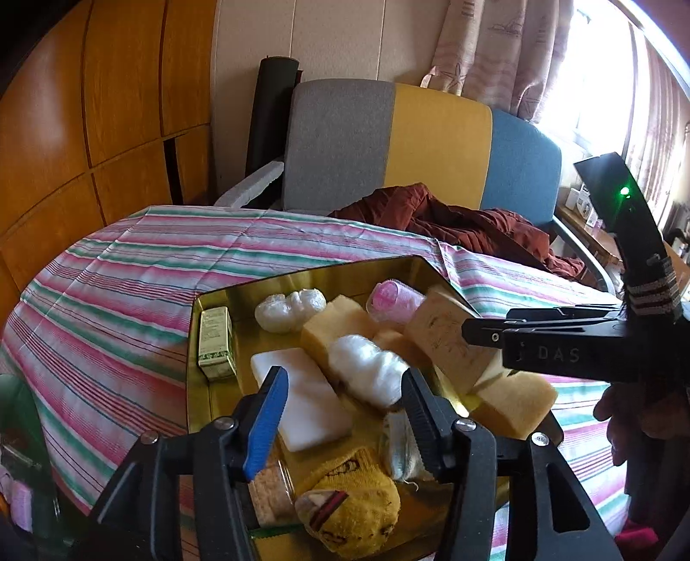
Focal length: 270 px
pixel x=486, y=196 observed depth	33 inches.
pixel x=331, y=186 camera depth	36 inches.
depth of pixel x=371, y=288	13 inches.
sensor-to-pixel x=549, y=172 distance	29 inches.
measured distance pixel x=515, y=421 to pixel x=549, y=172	44 inches.
